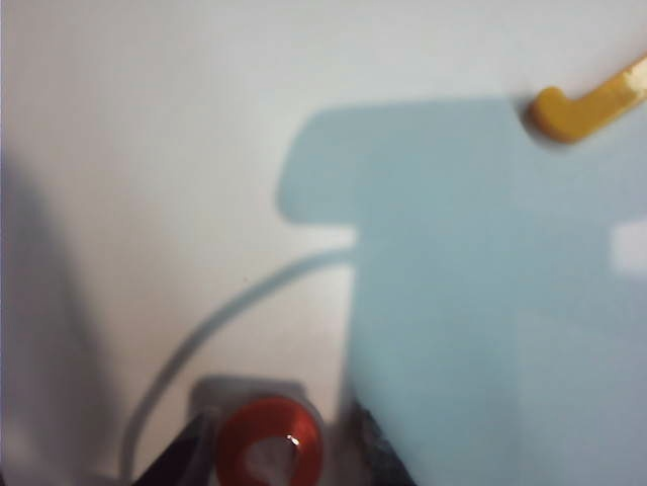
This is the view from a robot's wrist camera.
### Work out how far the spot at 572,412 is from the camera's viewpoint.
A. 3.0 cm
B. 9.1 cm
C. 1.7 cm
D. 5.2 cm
B

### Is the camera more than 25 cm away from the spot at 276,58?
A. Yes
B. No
B

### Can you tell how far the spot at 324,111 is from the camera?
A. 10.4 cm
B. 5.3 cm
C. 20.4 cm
A

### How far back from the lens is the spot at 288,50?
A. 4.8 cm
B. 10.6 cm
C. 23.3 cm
B

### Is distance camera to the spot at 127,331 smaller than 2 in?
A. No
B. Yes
A

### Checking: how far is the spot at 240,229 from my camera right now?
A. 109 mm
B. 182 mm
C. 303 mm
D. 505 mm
A

